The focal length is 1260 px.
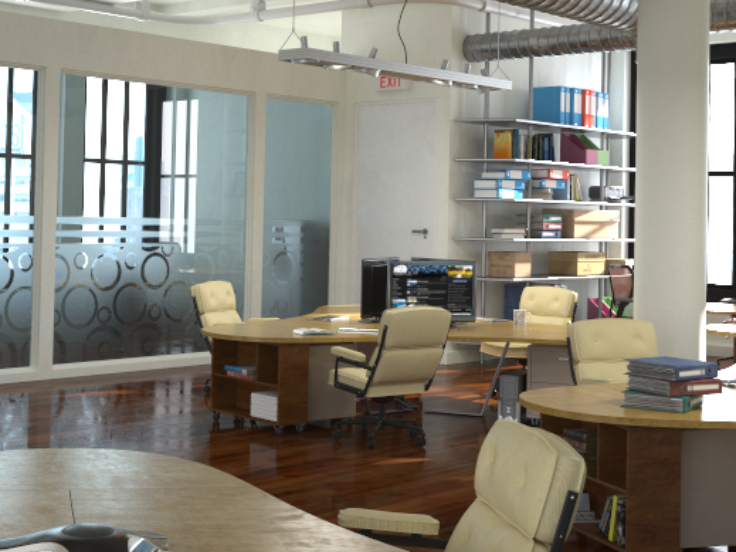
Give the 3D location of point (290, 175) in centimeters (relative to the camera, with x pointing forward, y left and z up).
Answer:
(1473, 92, 118)

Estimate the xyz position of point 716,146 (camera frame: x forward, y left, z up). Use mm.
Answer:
(22182, -5900, 2233)

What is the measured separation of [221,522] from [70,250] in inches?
350

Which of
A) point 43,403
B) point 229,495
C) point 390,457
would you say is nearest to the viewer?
point 229,495

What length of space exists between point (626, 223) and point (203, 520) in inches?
556

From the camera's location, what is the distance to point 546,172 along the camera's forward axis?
15.0 metres

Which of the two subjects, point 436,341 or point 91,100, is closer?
point 436,341

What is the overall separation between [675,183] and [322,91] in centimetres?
623

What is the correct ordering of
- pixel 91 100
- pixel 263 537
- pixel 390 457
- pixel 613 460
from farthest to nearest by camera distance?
pixel 91 100
pixel 390 457
pixel 613 460
pixel 263 537

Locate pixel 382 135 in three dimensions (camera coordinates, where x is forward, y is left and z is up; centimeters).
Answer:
(1505, -16, 168)

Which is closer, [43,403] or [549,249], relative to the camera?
[43,403]

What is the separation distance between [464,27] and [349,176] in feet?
7.45

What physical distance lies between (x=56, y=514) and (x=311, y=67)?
11.5 meters

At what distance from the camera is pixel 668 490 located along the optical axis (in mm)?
6342

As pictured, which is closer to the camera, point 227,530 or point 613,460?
point 227,530

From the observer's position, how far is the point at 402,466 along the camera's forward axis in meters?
8.59

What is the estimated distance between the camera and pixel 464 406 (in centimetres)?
1138

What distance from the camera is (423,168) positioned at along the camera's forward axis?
14683 mm

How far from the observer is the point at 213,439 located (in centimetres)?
926

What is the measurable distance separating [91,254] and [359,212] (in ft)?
12.9

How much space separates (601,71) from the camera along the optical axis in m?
16.2

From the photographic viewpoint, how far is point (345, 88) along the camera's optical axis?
1531 centimetres

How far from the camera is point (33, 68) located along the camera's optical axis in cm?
1175
